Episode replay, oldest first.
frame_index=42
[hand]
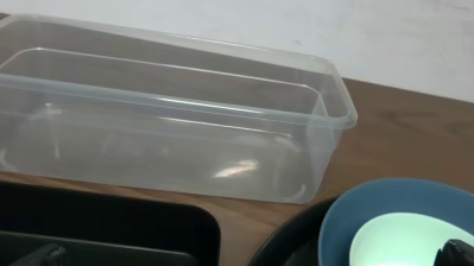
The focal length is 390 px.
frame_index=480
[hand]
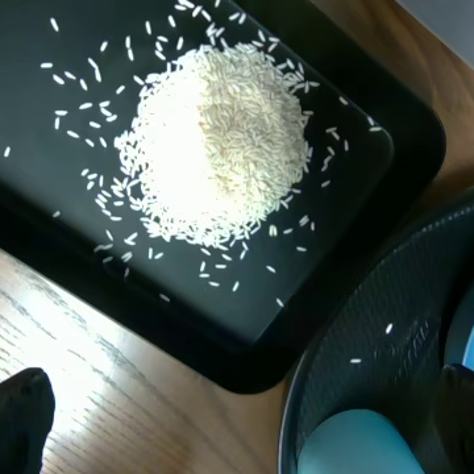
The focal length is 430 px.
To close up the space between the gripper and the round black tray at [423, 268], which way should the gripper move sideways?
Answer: right
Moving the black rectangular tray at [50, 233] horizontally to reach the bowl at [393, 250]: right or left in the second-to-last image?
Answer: right
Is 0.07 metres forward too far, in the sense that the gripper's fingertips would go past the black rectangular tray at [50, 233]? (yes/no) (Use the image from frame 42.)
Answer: no
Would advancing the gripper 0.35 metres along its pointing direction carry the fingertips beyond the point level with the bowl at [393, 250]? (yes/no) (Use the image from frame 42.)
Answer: yes
